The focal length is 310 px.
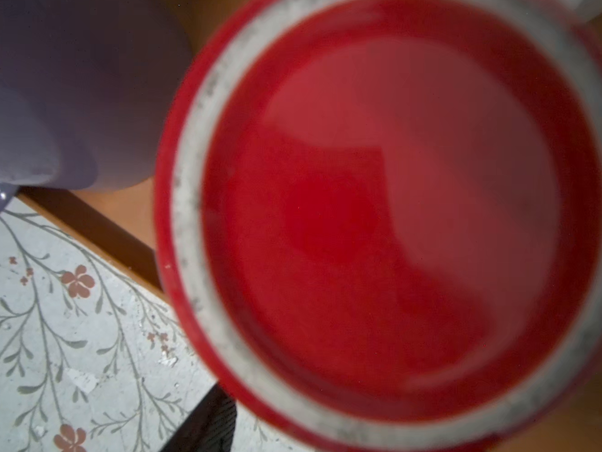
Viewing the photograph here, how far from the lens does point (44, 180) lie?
11.3 centimetres

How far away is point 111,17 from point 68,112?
28 millimetres

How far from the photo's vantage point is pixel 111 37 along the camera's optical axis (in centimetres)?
9.2

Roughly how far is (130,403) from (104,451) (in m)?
0.026

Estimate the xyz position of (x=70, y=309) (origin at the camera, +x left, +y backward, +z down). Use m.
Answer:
(0.107, -0.152, 0.037)

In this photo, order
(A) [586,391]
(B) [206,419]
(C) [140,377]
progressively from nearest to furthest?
(B) [206,419], (A) [586,391], (C) [140,377]

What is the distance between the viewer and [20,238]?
6.05 inches

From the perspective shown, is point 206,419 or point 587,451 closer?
point 206,419

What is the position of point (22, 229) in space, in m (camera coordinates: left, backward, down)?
(0.129, -0.153, 0.002)

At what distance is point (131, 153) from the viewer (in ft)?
0.392

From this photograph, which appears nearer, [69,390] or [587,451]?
[587,451]

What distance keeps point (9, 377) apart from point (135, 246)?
0.298 ft

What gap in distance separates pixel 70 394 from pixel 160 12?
0.162 metres

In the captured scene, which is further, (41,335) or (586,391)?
(41,335)

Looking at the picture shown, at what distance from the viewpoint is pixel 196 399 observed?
5.69 inches

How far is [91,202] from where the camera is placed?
0.472ft

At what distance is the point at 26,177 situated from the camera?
0.351 ft

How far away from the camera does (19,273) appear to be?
154 millimetres

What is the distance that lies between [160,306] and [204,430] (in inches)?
3.24

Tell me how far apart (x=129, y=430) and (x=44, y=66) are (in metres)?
0.145

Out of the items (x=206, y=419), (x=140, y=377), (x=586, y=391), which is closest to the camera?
(x=206, y=419)

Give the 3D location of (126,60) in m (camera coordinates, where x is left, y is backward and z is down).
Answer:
(0.053, -0.098, -0.047)

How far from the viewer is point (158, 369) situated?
0.481 ft
